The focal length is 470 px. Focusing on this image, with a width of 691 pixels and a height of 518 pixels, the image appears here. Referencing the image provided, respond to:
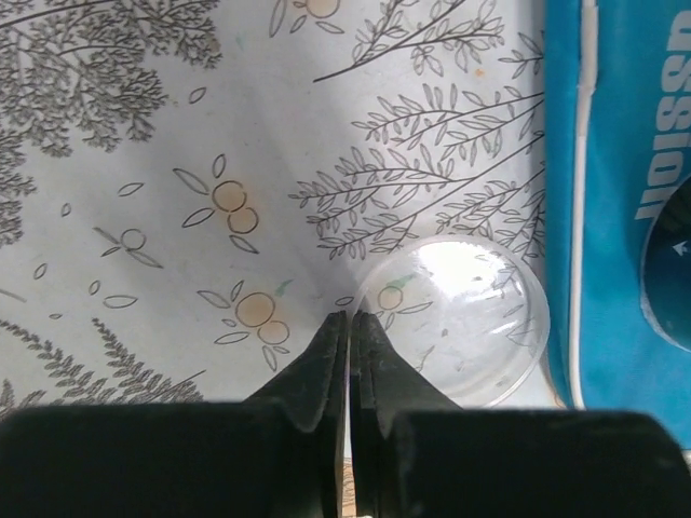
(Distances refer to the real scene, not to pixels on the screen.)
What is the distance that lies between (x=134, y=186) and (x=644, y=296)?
0.517 feet

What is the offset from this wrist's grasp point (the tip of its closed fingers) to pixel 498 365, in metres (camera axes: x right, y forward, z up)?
(0.051, 0.012, -0.017)

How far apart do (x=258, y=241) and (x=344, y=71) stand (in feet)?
0.179

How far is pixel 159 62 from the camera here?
123 millimetres

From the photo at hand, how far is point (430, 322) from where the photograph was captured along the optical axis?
15.4 centimetres

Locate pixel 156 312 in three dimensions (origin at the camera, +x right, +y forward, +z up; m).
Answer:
(-0.059, 0.146, -0.017)

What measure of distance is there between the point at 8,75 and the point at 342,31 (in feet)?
0.286

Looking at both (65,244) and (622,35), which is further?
(65,244)

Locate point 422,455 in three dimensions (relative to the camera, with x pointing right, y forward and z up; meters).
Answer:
(0.005, 0.031, -0.013)

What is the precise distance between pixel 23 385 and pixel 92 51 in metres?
0.107

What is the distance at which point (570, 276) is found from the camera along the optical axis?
0.137 m

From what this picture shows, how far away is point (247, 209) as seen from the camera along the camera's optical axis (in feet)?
0.452

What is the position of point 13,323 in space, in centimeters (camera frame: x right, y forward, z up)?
(-10.2, 14.5, -2.0)

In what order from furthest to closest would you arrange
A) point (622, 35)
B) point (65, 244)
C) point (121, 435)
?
point (65, 244) → point (622, 35) → point (121, 435)

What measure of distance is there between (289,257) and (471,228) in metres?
0.057

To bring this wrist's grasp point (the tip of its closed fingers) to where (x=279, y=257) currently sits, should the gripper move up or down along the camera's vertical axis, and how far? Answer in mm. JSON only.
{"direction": "up", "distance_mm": 21}

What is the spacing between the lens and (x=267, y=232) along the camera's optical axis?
14.0 cm

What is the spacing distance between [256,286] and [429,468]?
0.120m

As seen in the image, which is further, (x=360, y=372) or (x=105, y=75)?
(x=105, y=75)

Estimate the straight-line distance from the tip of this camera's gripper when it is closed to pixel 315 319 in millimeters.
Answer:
13

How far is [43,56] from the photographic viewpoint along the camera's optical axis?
0.121 m

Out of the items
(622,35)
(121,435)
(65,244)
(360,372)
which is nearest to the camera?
(121,435)

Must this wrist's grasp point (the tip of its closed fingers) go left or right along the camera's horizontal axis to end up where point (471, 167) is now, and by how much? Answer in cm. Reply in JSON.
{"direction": "right", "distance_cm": 3.4}

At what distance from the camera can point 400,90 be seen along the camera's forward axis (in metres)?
0.129

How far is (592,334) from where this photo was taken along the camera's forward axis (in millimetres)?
143

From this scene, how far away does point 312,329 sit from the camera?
5.98 inches
